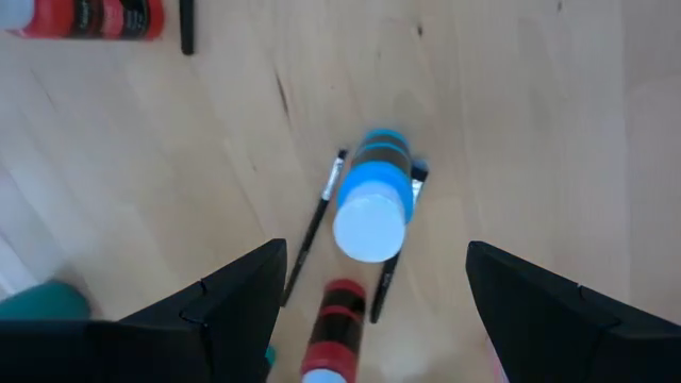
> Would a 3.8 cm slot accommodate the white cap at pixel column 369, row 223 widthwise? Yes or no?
Yes.
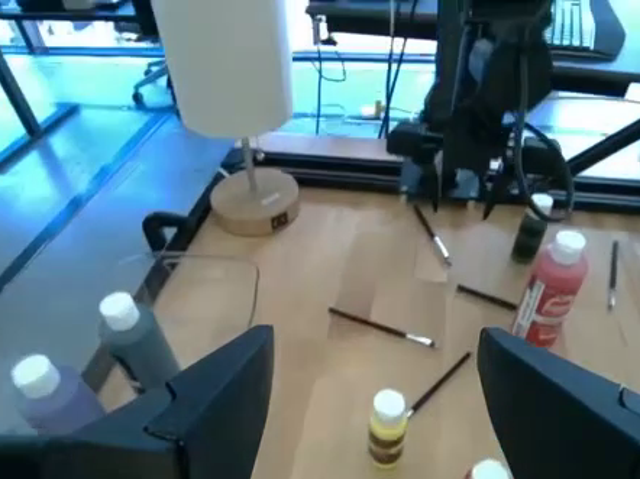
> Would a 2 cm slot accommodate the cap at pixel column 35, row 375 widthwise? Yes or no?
No.
